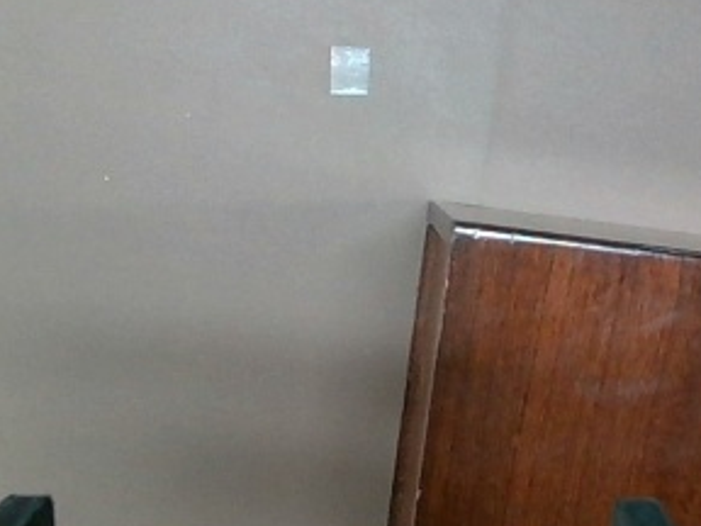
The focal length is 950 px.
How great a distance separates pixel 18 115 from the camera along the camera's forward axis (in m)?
0.591

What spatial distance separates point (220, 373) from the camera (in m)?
0.605

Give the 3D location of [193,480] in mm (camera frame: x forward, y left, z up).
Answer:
(613, 98, -135)

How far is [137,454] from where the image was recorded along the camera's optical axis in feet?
2.006

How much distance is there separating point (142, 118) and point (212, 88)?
0.048 meters

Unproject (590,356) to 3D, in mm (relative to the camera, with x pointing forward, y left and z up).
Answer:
(388, -99, -38)

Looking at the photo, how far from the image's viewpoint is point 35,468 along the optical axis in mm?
614

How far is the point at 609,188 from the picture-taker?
589 millimetres

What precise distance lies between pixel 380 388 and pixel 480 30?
23.4 cm

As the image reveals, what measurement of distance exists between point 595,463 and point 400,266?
0.753ft

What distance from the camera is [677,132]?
0.584m

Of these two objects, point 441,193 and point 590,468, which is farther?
point 441,193

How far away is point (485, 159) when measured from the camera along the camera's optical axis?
0.588 metres

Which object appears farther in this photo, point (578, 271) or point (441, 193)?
point (441, 193)

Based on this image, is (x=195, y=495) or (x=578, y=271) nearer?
(x=578, y=271)

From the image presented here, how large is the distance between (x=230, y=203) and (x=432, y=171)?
0.420 feet

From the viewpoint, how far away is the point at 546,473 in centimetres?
39.3

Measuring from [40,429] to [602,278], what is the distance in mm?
386

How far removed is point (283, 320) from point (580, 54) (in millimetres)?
250

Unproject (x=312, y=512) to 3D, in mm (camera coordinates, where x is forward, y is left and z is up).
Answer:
(613, 23, -156)

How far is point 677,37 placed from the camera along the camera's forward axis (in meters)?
0.577
